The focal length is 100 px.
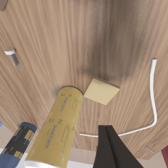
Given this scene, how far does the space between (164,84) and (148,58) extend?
62mm

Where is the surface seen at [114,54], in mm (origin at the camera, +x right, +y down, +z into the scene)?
(47, -45, 154)

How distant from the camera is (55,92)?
0.770 ft

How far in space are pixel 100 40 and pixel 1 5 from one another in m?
0.131

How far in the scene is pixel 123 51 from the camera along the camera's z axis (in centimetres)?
14.9

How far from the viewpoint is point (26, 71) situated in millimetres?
208

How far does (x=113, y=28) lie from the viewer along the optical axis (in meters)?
0.133

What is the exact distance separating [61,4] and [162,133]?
36.0 cm

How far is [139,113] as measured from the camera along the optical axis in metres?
0.230

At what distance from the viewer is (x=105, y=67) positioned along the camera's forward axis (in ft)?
0.563

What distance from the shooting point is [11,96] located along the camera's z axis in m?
0.272

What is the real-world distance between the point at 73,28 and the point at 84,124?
0.842ft

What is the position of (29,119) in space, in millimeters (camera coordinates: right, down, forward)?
(-178, 115, 340)

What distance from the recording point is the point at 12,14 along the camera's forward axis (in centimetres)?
14.5

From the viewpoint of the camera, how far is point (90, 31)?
140mm

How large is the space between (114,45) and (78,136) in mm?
334

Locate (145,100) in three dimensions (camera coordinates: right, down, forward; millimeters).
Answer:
(125, 34, 202)
